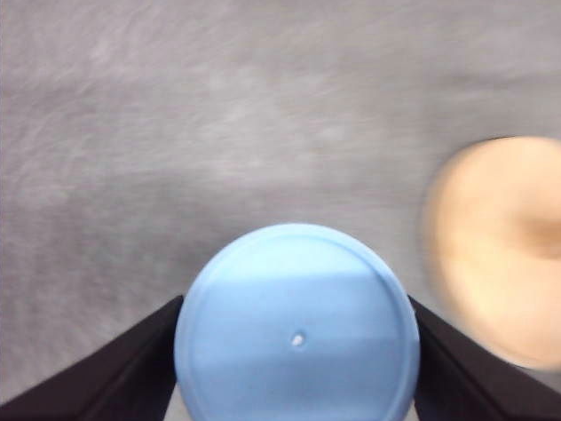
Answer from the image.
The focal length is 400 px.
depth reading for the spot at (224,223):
228 mm
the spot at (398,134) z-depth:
265 mm
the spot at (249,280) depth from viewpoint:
93 mm
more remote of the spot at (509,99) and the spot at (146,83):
the spot at (509,99)
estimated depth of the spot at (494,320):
228 mm
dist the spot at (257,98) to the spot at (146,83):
66 mm
